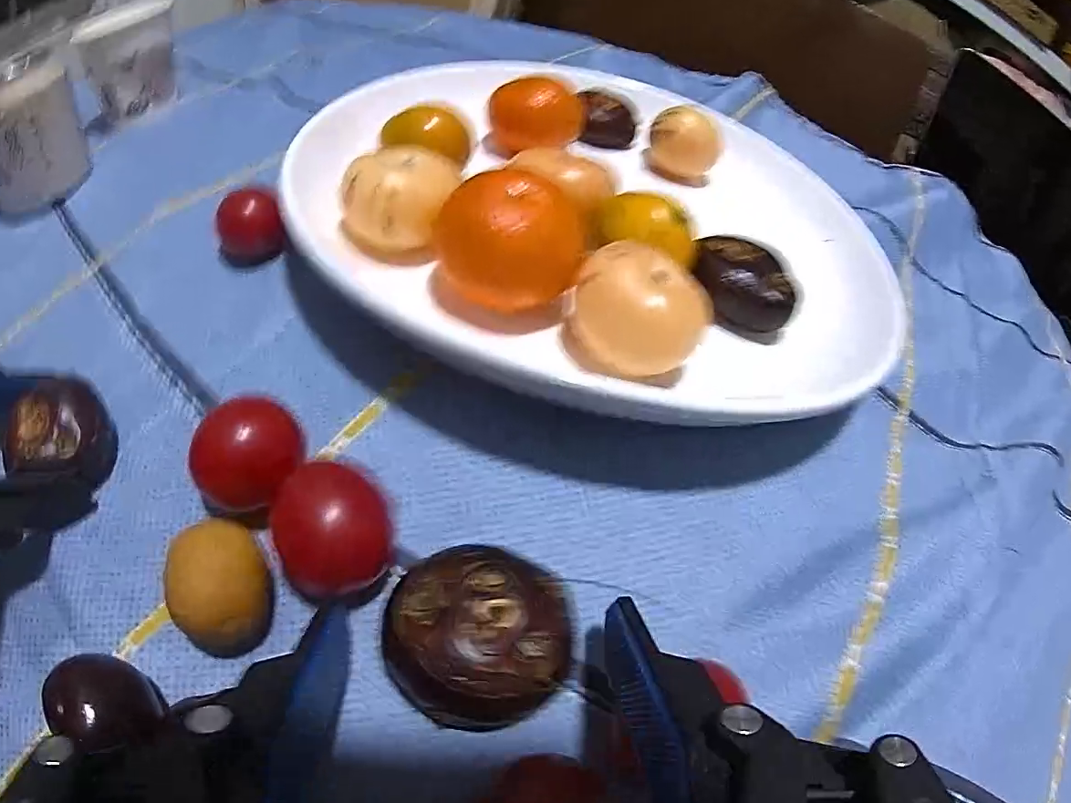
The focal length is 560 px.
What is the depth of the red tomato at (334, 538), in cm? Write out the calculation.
Actual size ≈ 3.1 cm
Opposite edges: (309, 462), (352, 592)
Size in the image = √((352 - 309)² + (592 - 462)²) = 137 px
Distance from the camera = focal length × actual size / size in the image = 560 × 3.1 / 137 = 12.7 cm
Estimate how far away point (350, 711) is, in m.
0.120
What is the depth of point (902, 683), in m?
0.113
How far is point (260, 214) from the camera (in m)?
0.180
